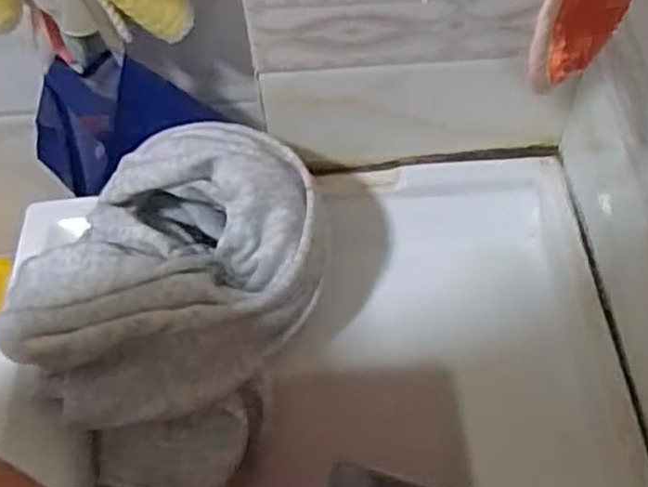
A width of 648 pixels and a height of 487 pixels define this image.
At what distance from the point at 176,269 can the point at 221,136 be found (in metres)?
0.104

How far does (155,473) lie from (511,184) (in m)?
0.381

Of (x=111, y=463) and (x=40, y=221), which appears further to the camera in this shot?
(x=40, y=221)

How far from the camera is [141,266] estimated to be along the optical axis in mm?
538

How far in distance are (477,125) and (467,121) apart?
0.041 feet

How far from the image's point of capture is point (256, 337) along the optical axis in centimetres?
54.9

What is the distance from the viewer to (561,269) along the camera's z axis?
2.148ft

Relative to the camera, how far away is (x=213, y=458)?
23.07 inches

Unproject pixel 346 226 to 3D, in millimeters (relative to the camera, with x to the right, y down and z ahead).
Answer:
(24, -18, 680)

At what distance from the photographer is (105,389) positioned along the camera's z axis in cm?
56.6

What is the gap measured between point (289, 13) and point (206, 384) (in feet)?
0.897

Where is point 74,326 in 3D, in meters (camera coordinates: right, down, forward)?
(-0.166, 0.054, 0.535)

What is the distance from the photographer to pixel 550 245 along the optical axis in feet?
2.164

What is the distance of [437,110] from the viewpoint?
0.608m

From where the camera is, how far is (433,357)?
620 mm

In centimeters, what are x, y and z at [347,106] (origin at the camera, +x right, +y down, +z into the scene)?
(2.2, -11.6, 60.4)

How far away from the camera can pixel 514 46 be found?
0.552 metres

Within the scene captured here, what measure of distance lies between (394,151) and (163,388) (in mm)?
274

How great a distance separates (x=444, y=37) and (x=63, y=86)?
461 millimetres
